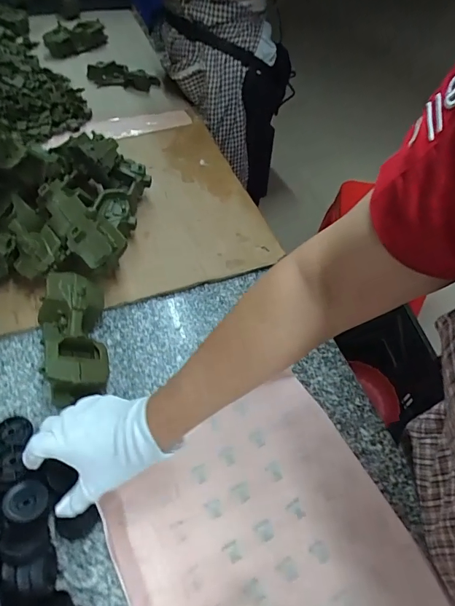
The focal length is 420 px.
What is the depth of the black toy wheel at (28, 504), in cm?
42.9
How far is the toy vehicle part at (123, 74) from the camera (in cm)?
107.0
